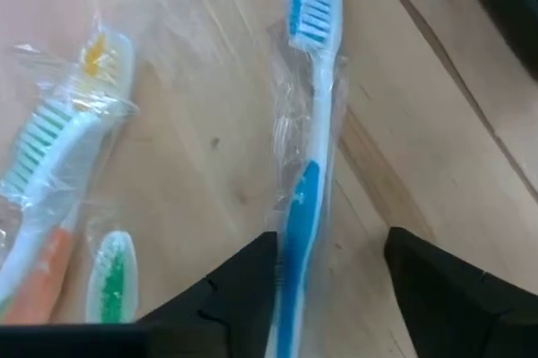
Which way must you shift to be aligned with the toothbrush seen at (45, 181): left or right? left
